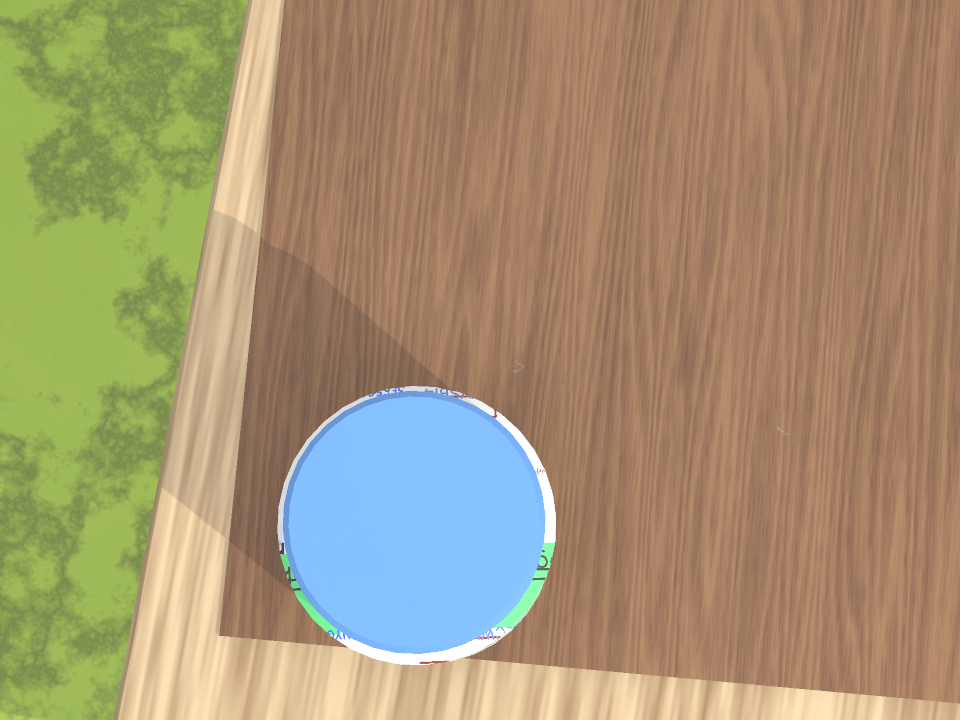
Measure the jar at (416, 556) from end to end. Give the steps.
Real span ≈ 8.7 cm
Endpoints: (416, 386), (416, 664)
Span in pixels = 664 - 386 = 278 px
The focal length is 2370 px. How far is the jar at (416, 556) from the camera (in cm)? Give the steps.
Distance = focal length × real span / span in pixels = 2370 × 8.7 / 278 = 74.2 cm
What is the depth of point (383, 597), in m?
0.726
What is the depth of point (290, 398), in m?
0.831
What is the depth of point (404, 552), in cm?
72.8
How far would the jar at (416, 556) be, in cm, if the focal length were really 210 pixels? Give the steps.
Distance = focal length × real span / span in pixels = 210 × 8.7 / 278 = 6.6 cm
